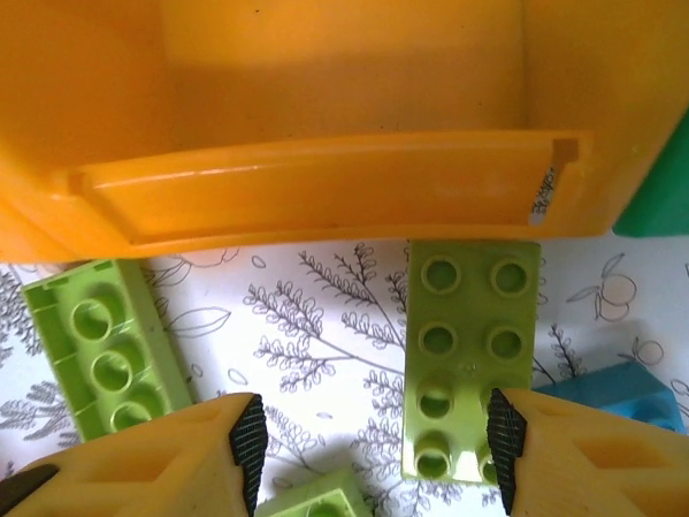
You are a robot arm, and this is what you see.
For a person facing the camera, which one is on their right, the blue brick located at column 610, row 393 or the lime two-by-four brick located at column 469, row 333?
the lime two-by-four brick
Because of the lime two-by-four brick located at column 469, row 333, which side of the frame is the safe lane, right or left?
left
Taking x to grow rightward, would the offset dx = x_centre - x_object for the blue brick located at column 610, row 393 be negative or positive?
negative
